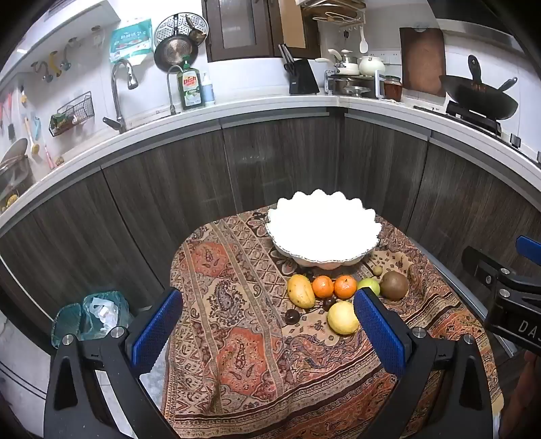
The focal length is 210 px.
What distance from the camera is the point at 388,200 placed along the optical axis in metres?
0.603

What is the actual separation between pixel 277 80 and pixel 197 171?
84.7cm

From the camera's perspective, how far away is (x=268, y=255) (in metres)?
0.506

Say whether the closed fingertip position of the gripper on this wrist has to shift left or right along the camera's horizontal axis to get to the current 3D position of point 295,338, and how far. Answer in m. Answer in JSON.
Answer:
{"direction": "right", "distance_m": 0.049}

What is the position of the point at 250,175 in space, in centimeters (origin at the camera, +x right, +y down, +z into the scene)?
(-6.0, -18.5, 69.2)

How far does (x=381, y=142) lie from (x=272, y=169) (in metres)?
0.384

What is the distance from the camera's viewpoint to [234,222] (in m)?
0.620

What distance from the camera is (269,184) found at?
74.0 cm

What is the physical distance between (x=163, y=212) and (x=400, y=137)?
30.63 inches

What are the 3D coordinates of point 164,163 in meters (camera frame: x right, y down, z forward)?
(-0.314, -0.197, 0.550)

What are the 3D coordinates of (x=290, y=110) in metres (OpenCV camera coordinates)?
(0.076, -0.394, 0.610)

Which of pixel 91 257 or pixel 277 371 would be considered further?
pixel 91 257

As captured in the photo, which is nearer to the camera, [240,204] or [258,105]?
[258,105]

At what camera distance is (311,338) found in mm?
325

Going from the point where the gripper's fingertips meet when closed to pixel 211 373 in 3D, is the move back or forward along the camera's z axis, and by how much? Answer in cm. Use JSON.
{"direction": "forward", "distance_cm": 13.5}

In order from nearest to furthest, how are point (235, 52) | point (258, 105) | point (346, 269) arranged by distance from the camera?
1. point (346, 269)
2. point (258, 105)
3. point (235, 52)

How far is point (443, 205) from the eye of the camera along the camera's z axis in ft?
1.333

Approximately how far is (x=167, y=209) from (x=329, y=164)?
25.09 inches

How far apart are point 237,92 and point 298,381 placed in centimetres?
124.4

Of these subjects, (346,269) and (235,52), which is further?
(235,52)

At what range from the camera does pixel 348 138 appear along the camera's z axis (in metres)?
0.682

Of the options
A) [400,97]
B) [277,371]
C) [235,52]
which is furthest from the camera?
[235,52]

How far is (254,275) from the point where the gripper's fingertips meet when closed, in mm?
335

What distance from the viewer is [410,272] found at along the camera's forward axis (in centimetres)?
37.7

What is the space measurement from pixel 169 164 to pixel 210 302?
422mm

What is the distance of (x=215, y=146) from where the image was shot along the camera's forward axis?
0.589 m

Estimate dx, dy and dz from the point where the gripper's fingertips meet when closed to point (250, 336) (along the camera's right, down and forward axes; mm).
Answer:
(-32, 158, 206)
